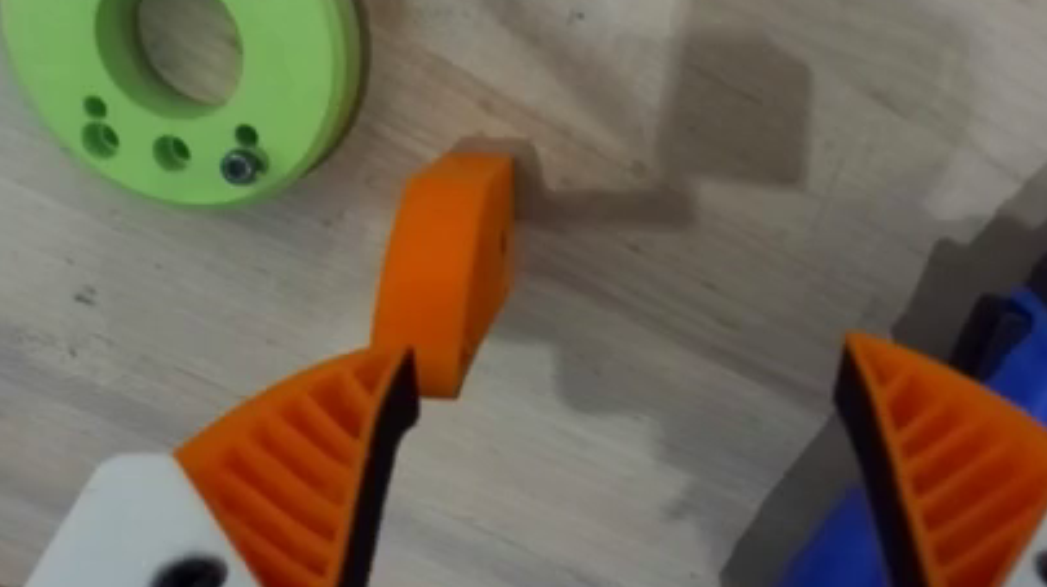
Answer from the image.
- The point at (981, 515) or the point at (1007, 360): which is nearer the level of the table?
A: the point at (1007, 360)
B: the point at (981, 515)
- A
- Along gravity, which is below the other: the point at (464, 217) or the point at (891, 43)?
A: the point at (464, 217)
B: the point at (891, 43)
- B
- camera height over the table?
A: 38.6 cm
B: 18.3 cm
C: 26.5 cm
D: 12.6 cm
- C
